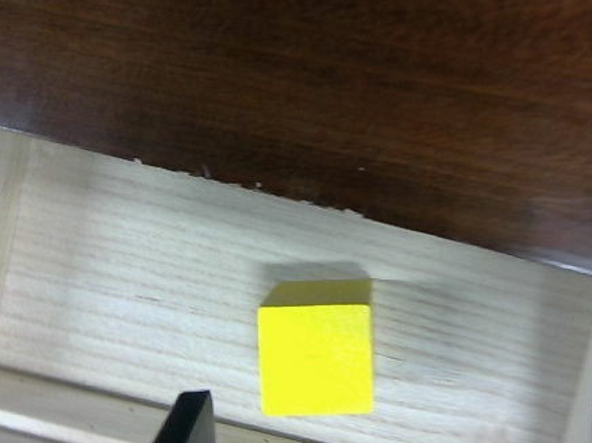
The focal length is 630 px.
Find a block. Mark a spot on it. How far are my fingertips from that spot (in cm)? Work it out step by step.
Where the fingertips would meet: pixel (399, 401), depth ≈ 16.0 cm
Block: pixel (315, 346), depth ≈ 27.2 cm
Ahead = object depth − fingertip depth = 27.2 − 16.0 = 11.2 cm
Right of the fingertips ≈ -2.8 cm
Down from the fingertips ≈ 1.6 cm
Distance = √(ahead² + right² + down²) = √(11.2² + (-2.8)² + 1.6²) = 11.7 cm
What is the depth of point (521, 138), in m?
0.227
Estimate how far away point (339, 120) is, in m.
0.230
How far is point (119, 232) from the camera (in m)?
0.324
